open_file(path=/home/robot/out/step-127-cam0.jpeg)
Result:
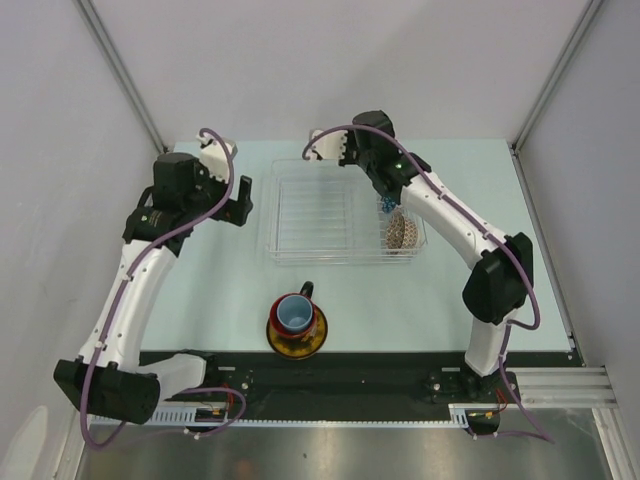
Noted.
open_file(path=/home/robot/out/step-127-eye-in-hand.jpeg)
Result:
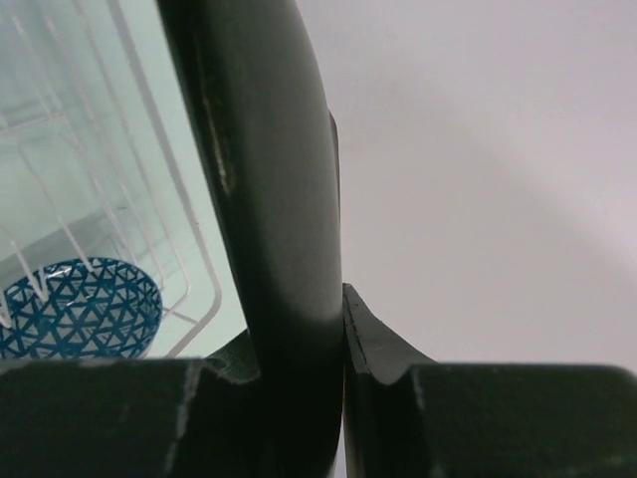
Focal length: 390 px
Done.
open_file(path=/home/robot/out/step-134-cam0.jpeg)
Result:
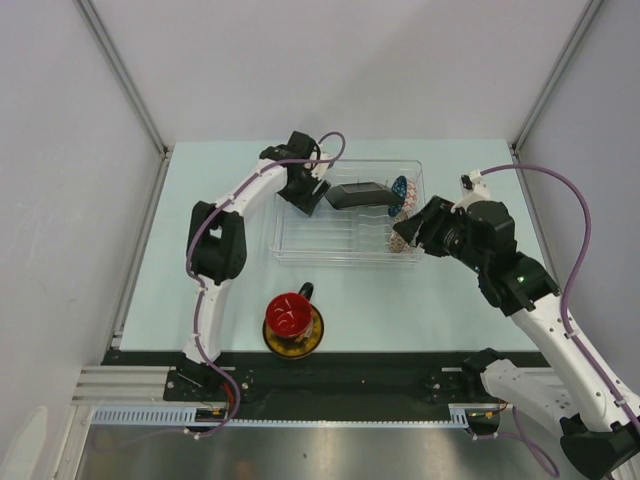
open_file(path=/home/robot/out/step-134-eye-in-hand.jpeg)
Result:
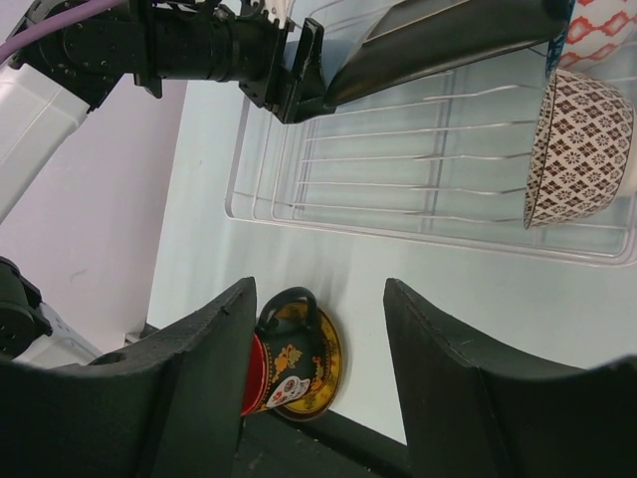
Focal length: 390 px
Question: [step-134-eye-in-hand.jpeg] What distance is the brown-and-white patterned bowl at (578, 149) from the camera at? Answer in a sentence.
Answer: The camera sees the brown-and-white patterned bowl at (578, 149) at a depth of 24.8 cm.

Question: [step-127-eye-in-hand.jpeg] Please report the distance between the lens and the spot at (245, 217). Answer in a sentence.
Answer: In camera coordinates, the spot at (245, 217) has a depth of 6.2 cm.

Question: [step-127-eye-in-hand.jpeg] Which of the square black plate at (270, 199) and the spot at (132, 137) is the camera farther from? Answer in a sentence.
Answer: Of the square black plate at (270, 199) and the spot at (132, 137), the camera is farther from the spot at (132, 137).

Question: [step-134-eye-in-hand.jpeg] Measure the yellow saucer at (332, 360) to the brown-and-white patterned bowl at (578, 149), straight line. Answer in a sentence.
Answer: The brown-and-white patterned bowl at (578, 149) lies at a distance from the yellow saucer at (332, 360) of about 33.3 cm.

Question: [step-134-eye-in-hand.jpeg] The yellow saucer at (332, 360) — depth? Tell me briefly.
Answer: The yellow saucer at (332, 360) sits 46.5 cm from the camera.

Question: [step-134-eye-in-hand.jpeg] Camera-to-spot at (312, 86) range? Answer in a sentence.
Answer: Seen from the camera, the spot at (312, 86) lies at a depth of 40.0 cm.

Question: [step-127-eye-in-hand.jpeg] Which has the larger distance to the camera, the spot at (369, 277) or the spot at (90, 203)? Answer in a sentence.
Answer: Between the spot at (369, 277) and the spot at (90, 203), the object deeper in the scene is the spot at (369, 277).

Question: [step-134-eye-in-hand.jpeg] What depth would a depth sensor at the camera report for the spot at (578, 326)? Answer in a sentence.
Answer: By my estimate, the spot at (578, 326) is 32.1 cm from the camera.

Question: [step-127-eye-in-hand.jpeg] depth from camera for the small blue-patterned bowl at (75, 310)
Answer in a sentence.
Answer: The camera sees the small blue-patterned bowl at (75, 310) at a depth of 32.1 cm.

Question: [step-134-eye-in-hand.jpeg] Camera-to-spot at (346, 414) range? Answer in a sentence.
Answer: Measured from the camera, the spot at (346, 414) is 45.4 cm away.

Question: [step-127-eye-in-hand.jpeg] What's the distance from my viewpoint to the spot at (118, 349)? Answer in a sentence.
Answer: The z-distance from the camera to the spot at (118, 349) is 30.9 cm.

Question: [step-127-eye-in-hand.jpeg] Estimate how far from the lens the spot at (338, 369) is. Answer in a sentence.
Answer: The spot at (338, 369) appears at a camera distance of 9.0 cm.

